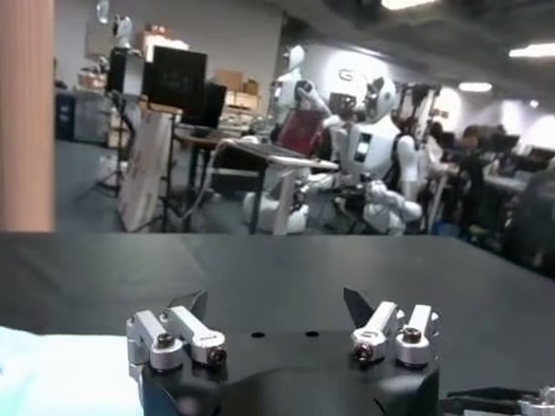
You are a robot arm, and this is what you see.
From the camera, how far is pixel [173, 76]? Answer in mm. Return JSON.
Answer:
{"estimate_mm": 2068}
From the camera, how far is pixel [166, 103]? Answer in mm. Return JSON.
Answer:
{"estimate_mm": 2095}
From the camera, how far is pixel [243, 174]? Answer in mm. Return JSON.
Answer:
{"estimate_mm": 4049}
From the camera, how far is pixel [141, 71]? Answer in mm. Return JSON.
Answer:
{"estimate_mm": 2782}
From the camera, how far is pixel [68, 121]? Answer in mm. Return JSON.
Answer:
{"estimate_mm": 5532}
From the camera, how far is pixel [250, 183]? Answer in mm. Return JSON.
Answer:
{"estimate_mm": 4041}
